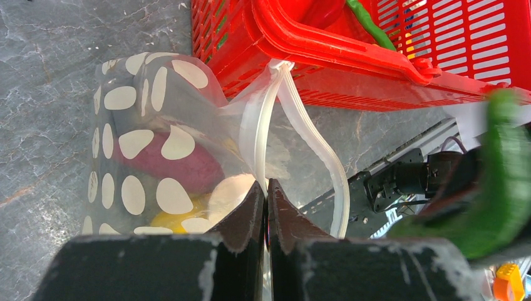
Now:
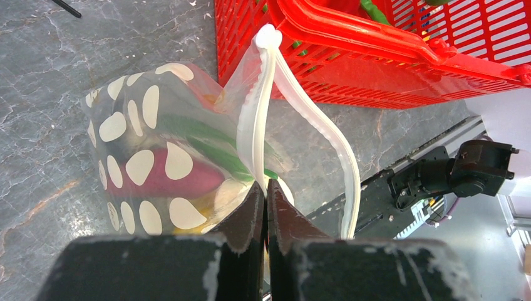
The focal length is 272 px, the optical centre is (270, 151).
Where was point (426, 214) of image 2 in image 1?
[398, 215]
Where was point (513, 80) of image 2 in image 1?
[490, 97]
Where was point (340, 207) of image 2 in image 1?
[317, 210]
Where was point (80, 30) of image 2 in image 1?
[31, 15]
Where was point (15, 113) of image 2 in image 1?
out of view
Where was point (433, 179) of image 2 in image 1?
[408, 182]
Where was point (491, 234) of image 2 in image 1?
hidden
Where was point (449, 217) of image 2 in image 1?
hidden
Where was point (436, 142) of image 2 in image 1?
[412, 143]
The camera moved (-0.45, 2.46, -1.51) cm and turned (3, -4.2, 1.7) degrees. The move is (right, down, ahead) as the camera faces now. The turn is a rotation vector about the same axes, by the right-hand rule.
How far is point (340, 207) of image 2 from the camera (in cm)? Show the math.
Match in image 1: (317, 210)
Lens distortion: small
With the camera's turn undone = (317, 210) rotated by (-3, 4.2, -1.7) degrees = (341, 224)
Shift in y = 224 - 207 = 17 px
Pixels from centre = 224 - 151 = 73 px
Depth = (focal length × move down - pixels from centre × move ahead) / shift = (272 × 2.46 - 73 × (-1.51)) / 17 = (669.12 - (-110.23)) / 17 = 779.35 / 17 = 45.8 cm
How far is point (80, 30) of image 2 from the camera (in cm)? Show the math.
Match in image 1: (31, 15)
Lens distortion: small
With the camera's turn undone = (31, 15) rotated by (-3, 4.2, -1.7) degrees = (66, 46)
Shift in y = 46 - 30 = 16 px
Pixels from centre = 46 - 151 = -105 px
Depth = (focal length × move down - pixels from centre × move ahead) / shift = (272 × 2.46 - (-105) × (-1.51)) / 16 = (669.12 - 158.55) / 16 = 510.57 / 16 = 31.9 cm
